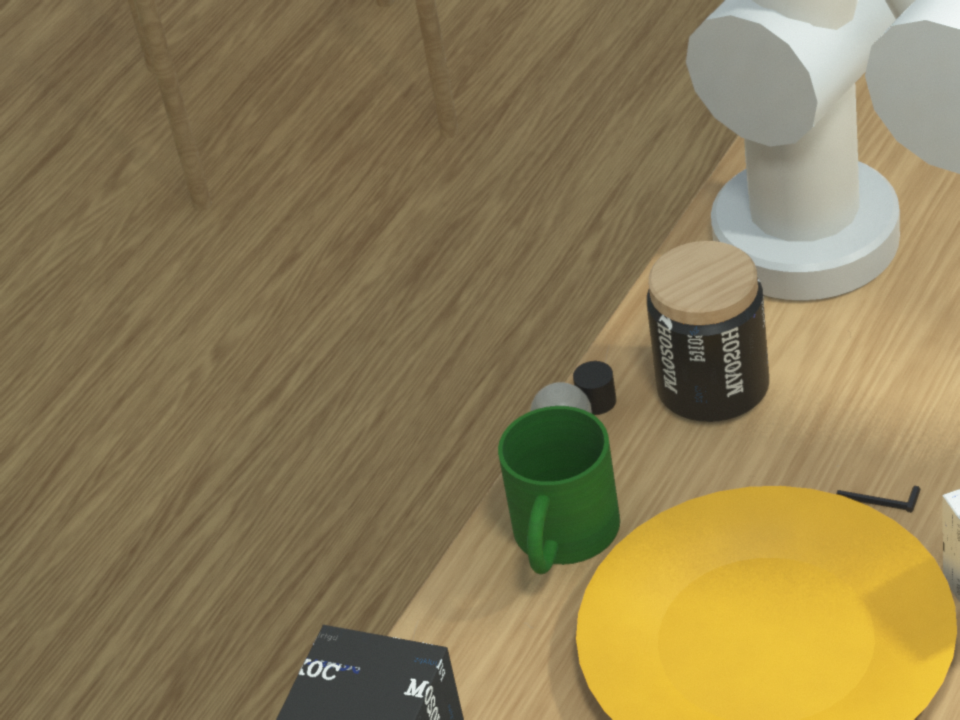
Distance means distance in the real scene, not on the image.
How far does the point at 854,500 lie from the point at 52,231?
2.070 m

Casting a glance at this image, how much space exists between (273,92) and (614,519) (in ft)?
7.023

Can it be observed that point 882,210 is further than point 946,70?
Yes

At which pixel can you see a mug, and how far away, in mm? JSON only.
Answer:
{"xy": [563, 506], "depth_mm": 1497}

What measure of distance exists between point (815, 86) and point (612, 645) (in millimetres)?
399

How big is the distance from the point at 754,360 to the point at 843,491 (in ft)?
0.364

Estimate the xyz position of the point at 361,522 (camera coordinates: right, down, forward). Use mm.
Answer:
(-147, 201, 2873)

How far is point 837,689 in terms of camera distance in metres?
1.423

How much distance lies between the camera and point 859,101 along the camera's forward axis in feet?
6.085

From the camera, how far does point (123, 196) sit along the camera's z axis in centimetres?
343.2

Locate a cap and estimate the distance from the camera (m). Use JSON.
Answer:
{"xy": [596, 385], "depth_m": 1.618}

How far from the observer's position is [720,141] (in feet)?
10.925

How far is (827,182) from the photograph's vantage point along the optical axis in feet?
5.421

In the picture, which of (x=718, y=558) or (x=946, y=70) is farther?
(x=718, y=558)

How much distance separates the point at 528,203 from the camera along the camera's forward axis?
3287 millimetres

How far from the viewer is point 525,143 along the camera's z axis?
11.123ft

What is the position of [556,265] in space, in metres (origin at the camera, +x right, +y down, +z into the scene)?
(0.105, -0.130, 3.180)

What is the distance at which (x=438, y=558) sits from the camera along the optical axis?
2.810m

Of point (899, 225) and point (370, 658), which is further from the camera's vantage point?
point (899, 225)
